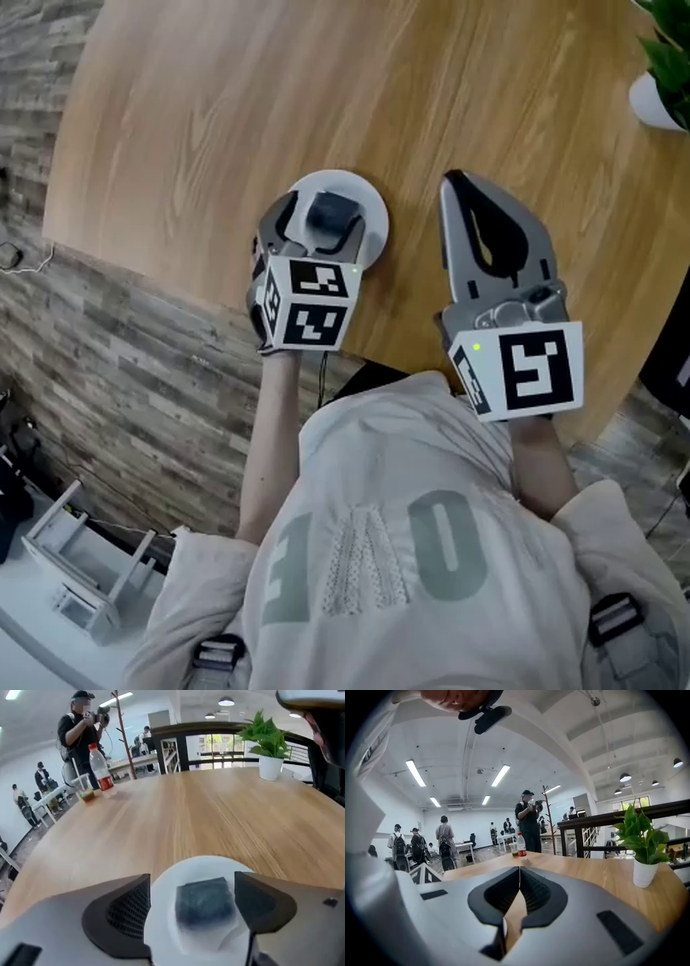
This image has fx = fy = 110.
At what distance from the camera does the red-capped bottle near (x=99, y=770) appear? [cm] Leave out the unit.
38.5
At what distance from the camera does the point at (x=144, y=827) appear? [cm] Leave out the unit.
25.4
At what distance from the camera does the point at (x=256, y=831) appear? [cm] Leave out the unit.
17.7
